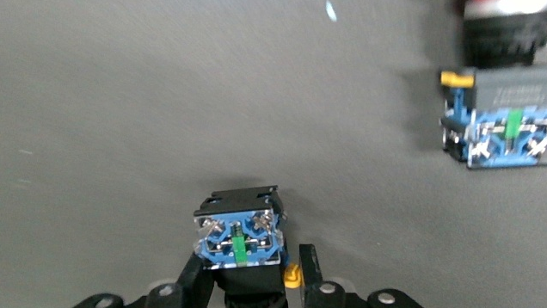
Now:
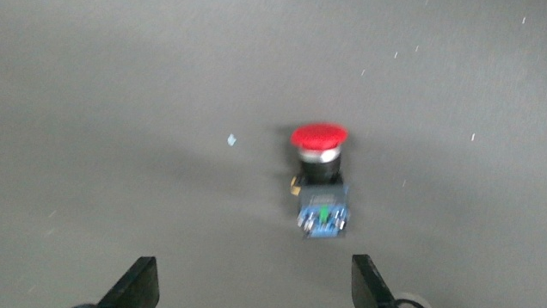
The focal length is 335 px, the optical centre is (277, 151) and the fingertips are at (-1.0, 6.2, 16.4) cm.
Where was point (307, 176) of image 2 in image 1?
[475, 60]
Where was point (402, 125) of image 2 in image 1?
out of view
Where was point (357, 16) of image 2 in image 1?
out of view
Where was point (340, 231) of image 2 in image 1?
[540, 156]
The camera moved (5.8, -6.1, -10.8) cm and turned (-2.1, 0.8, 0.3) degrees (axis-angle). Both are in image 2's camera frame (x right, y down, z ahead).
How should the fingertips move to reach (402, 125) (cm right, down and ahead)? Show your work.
Same point in image 1: out of view, so can't triangulate
Depth by eye ~ 24.5 cm
Right of the camera = (x - centre x) * depth / focal length = (402 - 277) * 24.5 / 335 = 9.1 cm
Down from the camera = (y - centre y) * depth / focal length = (125 - 151) * 24.5 / 335 = -1.9 cm
Offset = (right, down, depth) - fingertips = (9.1, -1.9, 24.5) - (-1.0, 6.2, 16.4) = (10.1, -8.1, 8.1) cm
Between the fingers? no
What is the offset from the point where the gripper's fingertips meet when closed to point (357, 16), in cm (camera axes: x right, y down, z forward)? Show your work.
Same point in image 1: out of view, so can't triangulate
Depth by eye ~ 22.7 cm
Right of the camera = (x - centre x) * depth / focal length = (357 - 277) * 22.7 / 335 = 5.4 cm
Down from the camera = (y - centre y) * depth / focal length = (16 - 151) * 22.7 / 335 = -9.1 cm
Offset = (right, down, depth) - fingertips = (5.4, -9.1, 22.7) - (-1.0, 6.2, 16.4) = (6.4, -15.3, 6.3) cm
Between the fingers? no
